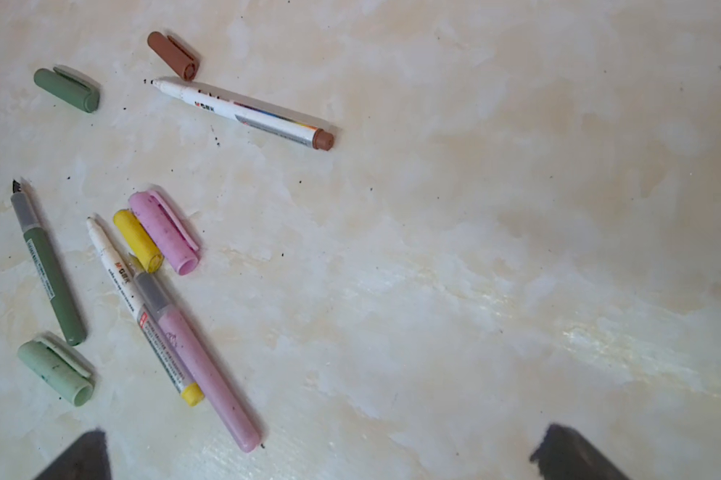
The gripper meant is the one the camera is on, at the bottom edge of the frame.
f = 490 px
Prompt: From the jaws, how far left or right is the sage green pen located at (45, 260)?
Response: 17.6 cm to the left.

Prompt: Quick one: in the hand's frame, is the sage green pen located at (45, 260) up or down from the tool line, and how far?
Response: 9.6 cm down.

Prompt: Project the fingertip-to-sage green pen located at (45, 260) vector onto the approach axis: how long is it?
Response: 19.4 cm.

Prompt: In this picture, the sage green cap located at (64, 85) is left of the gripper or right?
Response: Left.

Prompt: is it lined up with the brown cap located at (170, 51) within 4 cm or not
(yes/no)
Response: No.

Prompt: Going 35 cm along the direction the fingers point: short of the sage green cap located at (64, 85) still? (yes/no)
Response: No.

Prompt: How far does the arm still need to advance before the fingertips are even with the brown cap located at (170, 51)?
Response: 24.1 cm.

